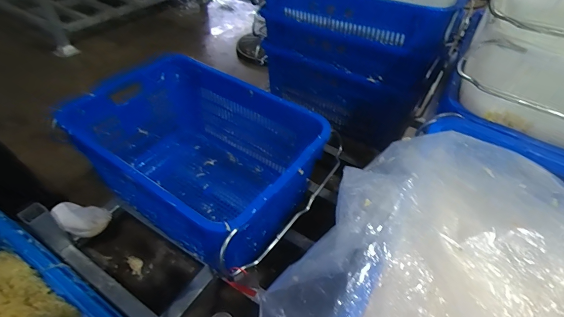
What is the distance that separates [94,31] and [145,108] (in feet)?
4.58

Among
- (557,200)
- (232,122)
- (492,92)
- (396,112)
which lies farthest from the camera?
(232,122)

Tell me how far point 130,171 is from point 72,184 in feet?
2.36

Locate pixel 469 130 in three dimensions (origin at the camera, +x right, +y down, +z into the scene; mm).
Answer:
(349, -52, 598)

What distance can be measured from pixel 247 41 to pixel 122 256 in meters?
1.43

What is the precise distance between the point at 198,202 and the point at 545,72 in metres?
0.88

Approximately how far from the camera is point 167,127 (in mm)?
1165

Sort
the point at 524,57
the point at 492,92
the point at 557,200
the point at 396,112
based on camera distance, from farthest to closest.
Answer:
the point at 396,112, the point at 492,92, the point at 524,57, the point at 557,200

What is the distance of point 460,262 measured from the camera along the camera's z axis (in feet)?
1.34

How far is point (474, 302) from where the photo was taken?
0.39 m

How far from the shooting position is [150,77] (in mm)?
1023

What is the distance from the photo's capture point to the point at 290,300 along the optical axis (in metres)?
0.35

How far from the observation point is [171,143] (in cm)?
114.2

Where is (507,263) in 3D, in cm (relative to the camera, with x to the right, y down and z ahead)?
(29.0, 13.6, 41.3)

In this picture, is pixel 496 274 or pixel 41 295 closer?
pixel 496 274

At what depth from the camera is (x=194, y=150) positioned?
1.16 metres

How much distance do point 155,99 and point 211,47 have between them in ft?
4.49

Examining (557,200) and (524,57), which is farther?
(524,57)

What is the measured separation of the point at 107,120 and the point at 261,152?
467 mm

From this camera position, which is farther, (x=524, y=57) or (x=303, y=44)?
(x=303, y=44)

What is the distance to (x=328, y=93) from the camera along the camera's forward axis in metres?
1.12

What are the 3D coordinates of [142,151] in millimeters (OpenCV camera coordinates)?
(-458, -22, 1053)

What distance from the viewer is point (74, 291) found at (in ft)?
1.77
